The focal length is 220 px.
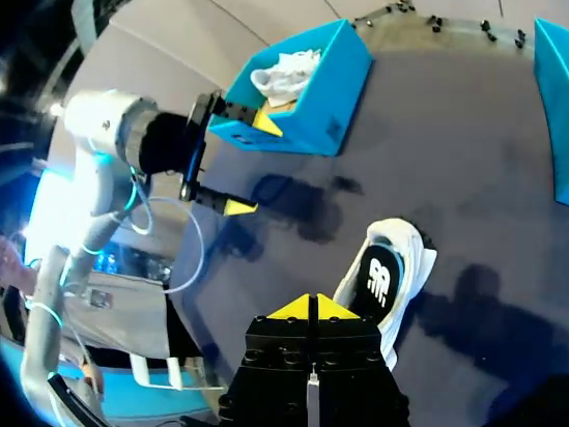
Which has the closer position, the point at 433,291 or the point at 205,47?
the point at 433,291

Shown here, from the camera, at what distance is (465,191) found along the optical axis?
9.18 inches

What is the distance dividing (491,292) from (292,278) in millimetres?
340

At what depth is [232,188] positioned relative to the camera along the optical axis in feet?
2.09

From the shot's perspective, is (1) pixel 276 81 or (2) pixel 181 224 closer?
(1) pixel 276 81

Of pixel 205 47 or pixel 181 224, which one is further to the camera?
pixel 181 224

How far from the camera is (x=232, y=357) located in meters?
0.46

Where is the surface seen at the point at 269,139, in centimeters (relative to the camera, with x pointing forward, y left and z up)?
(46.5, 3.5, 16.3)

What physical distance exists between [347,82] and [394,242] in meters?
0.34

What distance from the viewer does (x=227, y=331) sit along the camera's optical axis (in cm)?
49.0

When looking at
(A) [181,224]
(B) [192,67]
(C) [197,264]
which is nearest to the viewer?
(C) [197,264]

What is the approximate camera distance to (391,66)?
1.227 ft

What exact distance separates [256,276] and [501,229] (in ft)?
1.53

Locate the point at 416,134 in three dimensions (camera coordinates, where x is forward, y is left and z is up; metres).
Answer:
(0.308, -0.221, 0.139)

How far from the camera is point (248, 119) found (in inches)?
8.86

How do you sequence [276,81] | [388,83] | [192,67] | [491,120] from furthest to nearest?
[192,67], [276,81], [388,83], [491,120]

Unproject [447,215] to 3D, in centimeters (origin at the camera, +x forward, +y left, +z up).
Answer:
(24.7, -22.8, -0.2)

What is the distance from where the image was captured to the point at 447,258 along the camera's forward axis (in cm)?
23.3

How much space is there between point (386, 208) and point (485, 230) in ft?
0.53

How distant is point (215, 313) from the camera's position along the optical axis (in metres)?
0.54

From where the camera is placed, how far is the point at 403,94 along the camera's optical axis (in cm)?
34.0

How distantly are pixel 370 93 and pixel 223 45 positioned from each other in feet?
5.62

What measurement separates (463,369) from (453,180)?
282 mm
